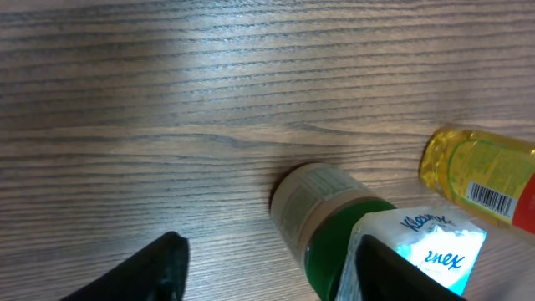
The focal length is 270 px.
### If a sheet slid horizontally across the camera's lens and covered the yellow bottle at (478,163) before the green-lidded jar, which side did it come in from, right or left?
right

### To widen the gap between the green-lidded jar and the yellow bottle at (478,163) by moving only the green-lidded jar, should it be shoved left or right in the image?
left

